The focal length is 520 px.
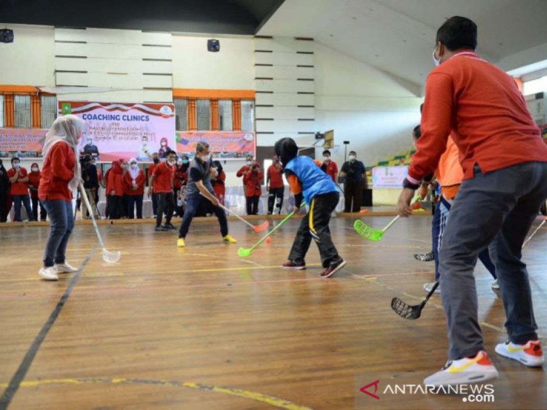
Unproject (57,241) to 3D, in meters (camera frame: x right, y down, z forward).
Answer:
(-2.17, 0.37, 5.17)

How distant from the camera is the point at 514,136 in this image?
2247 mm

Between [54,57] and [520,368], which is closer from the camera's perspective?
[520,368]

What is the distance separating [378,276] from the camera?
5056 millimetres

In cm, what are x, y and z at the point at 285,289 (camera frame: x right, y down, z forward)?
(10, 72, 443)

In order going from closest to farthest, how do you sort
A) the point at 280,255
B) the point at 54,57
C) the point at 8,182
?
the point at 280,255, the point at 8,182, the point at 54,57

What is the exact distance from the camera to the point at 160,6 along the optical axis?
832 inches

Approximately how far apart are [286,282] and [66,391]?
2.79 m

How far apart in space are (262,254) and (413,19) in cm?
1422

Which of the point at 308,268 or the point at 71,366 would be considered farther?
the point at 308,268

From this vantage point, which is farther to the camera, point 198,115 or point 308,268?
point 198,115

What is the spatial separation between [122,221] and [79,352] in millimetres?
12019

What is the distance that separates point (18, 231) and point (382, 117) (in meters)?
17.0

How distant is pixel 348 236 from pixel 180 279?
16.0 ft

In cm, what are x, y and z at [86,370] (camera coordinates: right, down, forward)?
(-89, 79, 245)

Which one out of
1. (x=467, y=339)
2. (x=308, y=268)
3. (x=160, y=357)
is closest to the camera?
(x=467, y=339)

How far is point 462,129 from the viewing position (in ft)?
7.68

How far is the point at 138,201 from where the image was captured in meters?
14.9

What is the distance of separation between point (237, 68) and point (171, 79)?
2830 mm

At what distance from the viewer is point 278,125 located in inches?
880

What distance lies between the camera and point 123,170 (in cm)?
1465

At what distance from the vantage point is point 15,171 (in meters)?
13.7

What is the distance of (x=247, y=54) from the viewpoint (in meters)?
22.3
